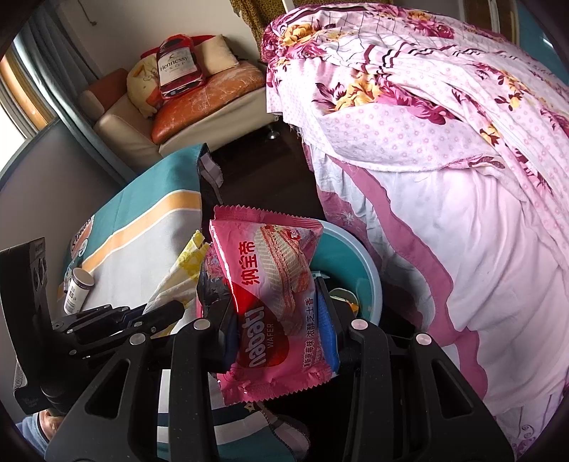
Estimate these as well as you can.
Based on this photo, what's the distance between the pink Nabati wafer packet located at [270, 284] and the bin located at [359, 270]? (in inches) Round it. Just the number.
9
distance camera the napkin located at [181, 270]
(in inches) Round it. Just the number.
7
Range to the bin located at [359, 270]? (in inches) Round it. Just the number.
12
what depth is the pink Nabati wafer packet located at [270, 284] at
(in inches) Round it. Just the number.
4
